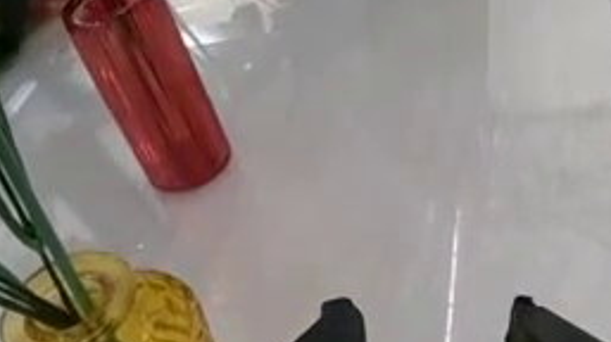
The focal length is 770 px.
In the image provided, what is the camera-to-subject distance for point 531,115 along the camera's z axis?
1.374 feet

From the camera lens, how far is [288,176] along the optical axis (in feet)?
1.437

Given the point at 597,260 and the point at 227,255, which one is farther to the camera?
the point at 227,255

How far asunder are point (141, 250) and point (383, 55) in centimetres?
20.0

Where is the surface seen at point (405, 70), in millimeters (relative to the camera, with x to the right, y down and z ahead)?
(64, -63, 485)

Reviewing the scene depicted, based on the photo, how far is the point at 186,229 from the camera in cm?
42.8

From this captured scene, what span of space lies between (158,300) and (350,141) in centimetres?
20.6

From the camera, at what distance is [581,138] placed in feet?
1.288

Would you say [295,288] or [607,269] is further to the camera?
[295,288]

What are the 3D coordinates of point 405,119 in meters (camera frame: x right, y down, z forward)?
(0.059, -0.029, 0.447)

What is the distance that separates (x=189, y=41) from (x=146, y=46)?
0.625 feet

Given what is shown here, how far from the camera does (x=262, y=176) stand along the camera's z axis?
1.460ft

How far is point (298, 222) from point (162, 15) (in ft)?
0.422

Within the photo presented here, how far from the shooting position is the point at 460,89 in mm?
454

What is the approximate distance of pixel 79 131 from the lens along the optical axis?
21.15 inches

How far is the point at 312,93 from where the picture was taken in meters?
0.495

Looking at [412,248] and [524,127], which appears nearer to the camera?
[412,248]

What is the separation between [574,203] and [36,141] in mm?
364

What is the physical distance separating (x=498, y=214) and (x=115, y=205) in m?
0.225

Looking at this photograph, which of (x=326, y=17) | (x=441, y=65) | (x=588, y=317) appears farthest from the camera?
(x=326, y=17)

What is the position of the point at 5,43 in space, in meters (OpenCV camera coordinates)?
(-0.240, -0.102, 0.645)

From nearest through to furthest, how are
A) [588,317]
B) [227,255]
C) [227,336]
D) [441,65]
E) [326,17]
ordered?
[588,317], [227,336], [227,255], [441,65], [326,17]

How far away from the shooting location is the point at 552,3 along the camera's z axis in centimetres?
49.8
